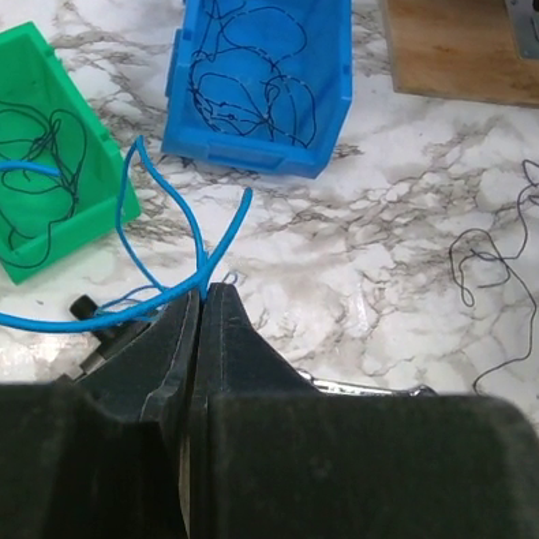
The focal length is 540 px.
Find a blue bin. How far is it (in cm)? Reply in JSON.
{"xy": [258, 85], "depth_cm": 56.4}
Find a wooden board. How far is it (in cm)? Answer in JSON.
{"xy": [445, 17], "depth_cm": 65.0}
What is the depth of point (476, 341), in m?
0.534
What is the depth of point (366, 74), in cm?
61.0
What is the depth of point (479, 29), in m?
0.656
